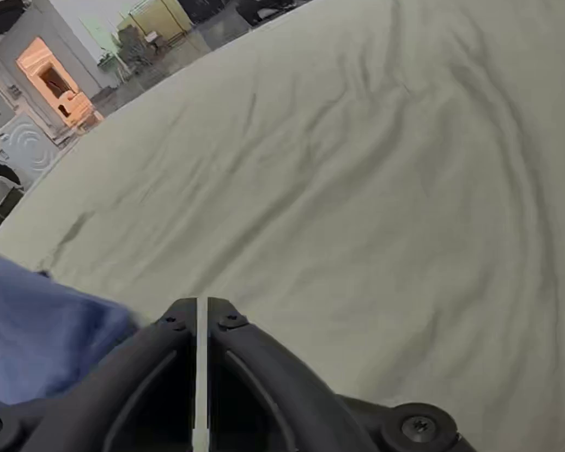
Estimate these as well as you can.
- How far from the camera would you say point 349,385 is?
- It's roughly 15.5 centimeters from the lens.
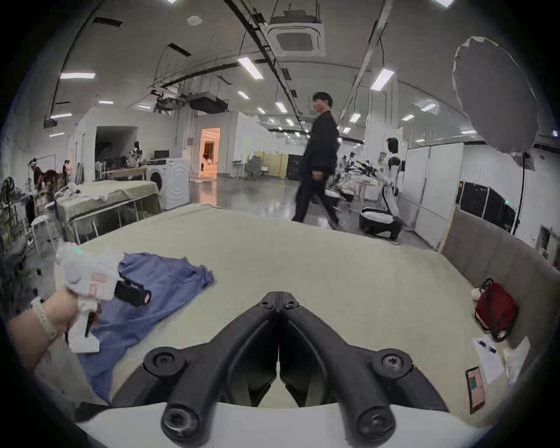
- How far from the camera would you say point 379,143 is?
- It's roughly 457.9 centimeters from the lens.
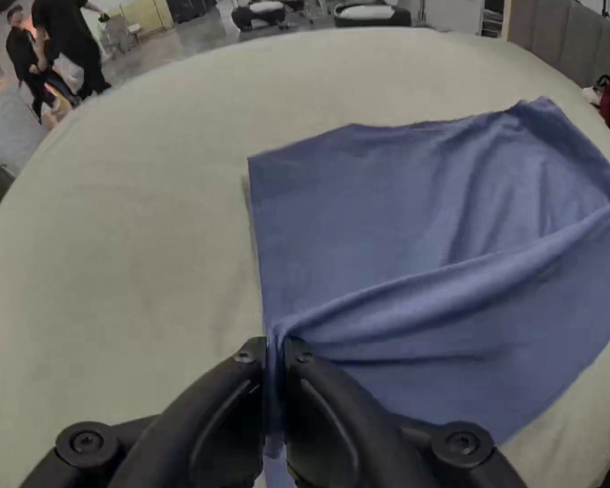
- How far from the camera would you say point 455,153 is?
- It's roughly 21.5 centimeters from the lens.
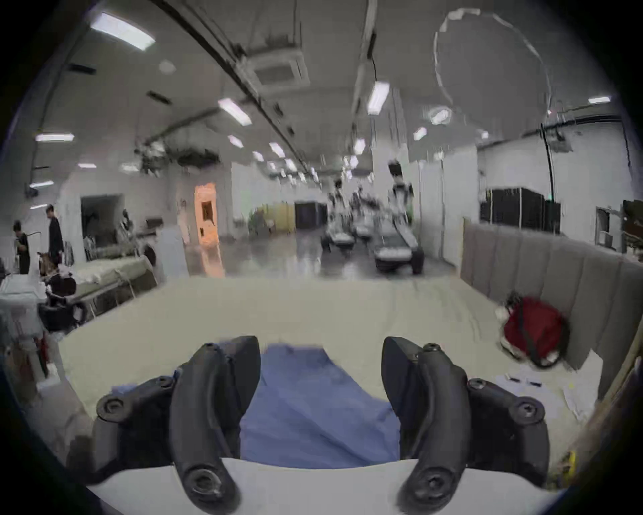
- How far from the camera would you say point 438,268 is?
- It's roughly 262.1 centimeters from the lens.
